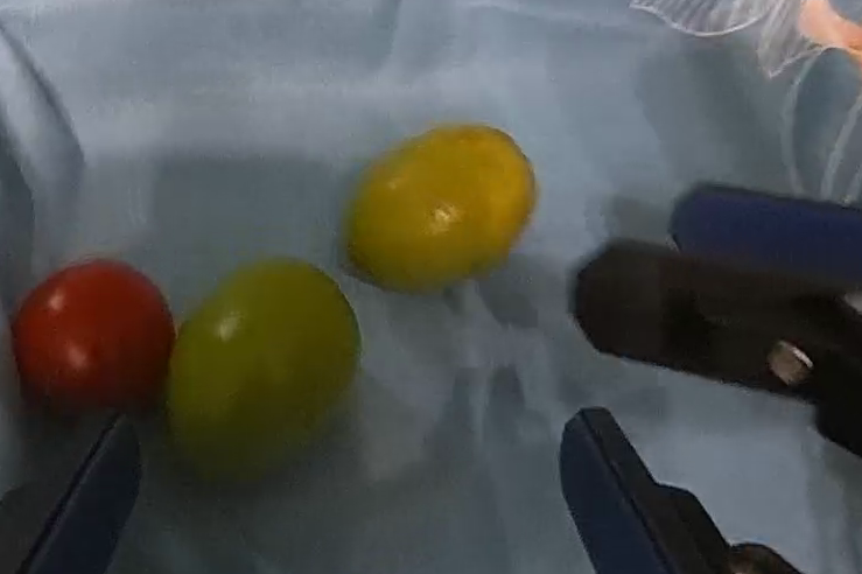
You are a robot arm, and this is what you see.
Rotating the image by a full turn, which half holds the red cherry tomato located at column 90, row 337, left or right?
left
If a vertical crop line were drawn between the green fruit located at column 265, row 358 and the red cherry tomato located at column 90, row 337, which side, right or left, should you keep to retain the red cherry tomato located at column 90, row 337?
left
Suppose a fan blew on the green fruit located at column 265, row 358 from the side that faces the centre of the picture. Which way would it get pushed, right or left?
left
